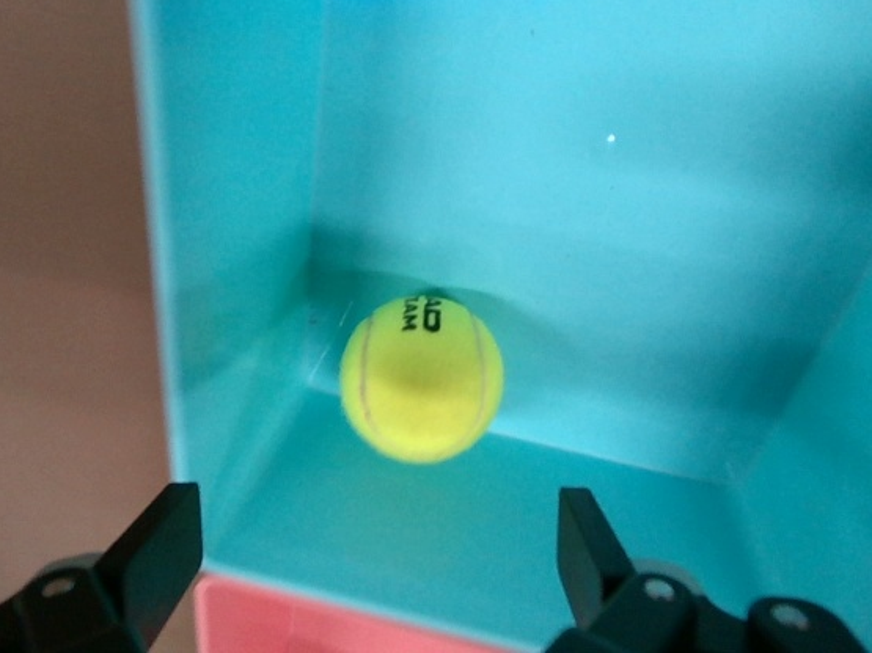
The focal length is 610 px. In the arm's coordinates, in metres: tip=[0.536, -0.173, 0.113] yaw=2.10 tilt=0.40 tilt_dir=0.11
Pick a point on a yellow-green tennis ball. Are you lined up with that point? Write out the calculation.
Yellow-green tennis ball: at (423, 374)
Spot straight below the gripper: (421, 366)
Offset right in the picture ≈ 0.001 m
Offset up in the picture ≈ -0.003 m
Picture right, in the arm's axes = (cos(yaw), sin(yaw)) = (cos(2.10), sin(2.10)) = (-0.505, 0.863)
Picture up, in the arm's axes = (-sin(yaw), cos(yaw)) = (-0.863, -0.505)
Move = offset right × picture right + offset up × picture up = 0.001 × (-0.505, 0.863) + (-0.003) × (-0.863, -0.505) = (0.002, 0.002) m
Target = tip + move = (0.536, -0.173) + (0.002, 0.002) = (0.538, -0.171) m
Distance to move = √(0.002² + 0.002²) = 0.003 m
Lined up (within 0.02 m)? 0.003 < 0.02, so yes
